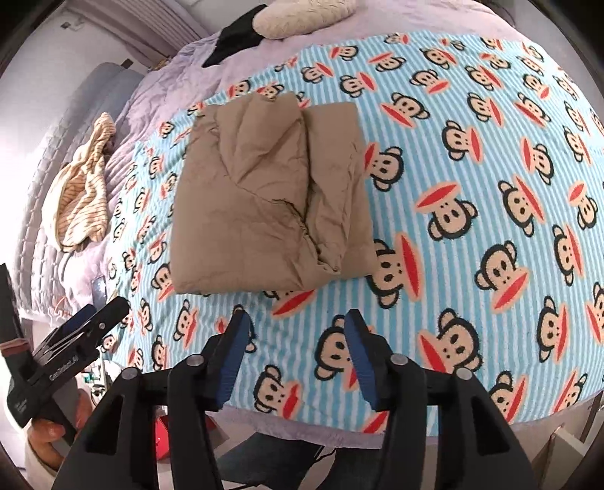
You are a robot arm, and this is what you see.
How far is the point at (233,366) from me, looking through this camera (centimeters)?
8.6 cm
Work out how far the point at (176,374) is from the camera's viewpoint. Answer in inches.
2.7 in
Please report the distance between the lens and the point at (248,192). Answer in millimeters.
247 mm
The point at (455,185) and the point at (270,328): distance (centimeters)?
31.8 cm
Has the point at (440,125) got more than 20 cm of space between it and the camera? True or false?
True
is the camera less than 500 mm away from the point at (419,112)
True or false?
True
